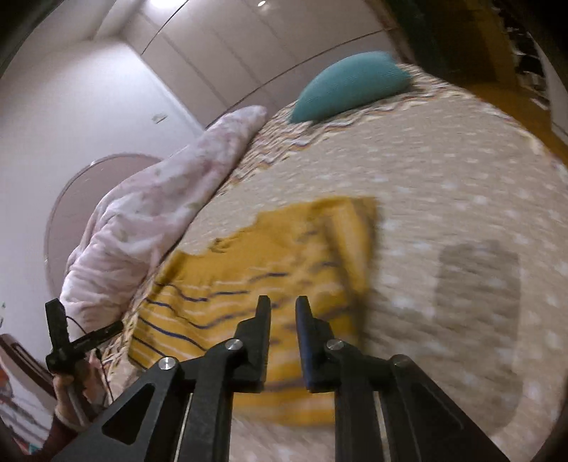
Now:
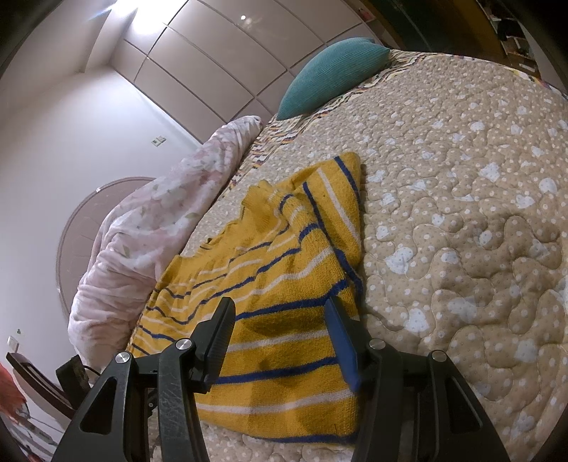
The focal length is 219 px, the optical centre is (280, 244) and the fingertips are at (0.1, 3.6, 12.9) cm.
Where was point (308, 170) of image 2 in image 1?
[328, 202]
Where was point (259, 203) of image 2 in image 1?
[278, 226]
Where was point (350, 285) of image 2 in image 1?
[353, 314]
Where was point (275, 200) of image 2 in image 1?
[295, 229]
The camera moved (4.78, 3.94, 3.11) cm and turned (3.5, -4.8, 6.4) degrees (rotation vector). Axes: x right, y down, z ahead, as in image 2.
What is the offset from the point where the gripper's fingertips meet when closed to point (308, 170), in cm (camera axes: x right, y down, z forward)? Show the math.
In image 1: (328, 202)
Lens distortion: small
Corrected for the turn = (328, 202) rotated by (-3.5, 4.8, -6.4) degrees = (343, 209)
Shift in y = 209 - 170 = 39 px
Pixels from centre = 209 - 244 = -35 px
Depth = (focal length × move down - pixels from centre × move ahead) / shift = (219 × 3.94 - (-35) × 3.11) / 39 = (862.86 - (-108.85)) / 39 = 971.71 / 39 = 24.9 cm
Right of the camera ≈ 3.4 cm
Down from the camera ≈ -8.9 cm
Offset = (right, down, depth) - fingertips = (3.4, -8.9, 24.9) - (0.1, 3.6, 12.9) = (3.3, -12.5, 12.0) cm
Between the fingers? no
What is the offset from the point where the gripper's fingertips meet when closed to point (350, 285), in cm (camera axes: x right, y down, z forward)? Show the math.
In image 1: (353, 314)
Lens distortion: too large to triangulate
Depth ≈ 11.7 cm
Right of the camera ≈ 4.0 cm
Down from the camera ≈ 2.3 cm
Offset = (right, down, depth) - fingertips = (4.0, 2.3, 11.7) - (0.1, 3.6, 12.9) = (3.9, -1.3, -1.2) cm
Between the fingers? maybe
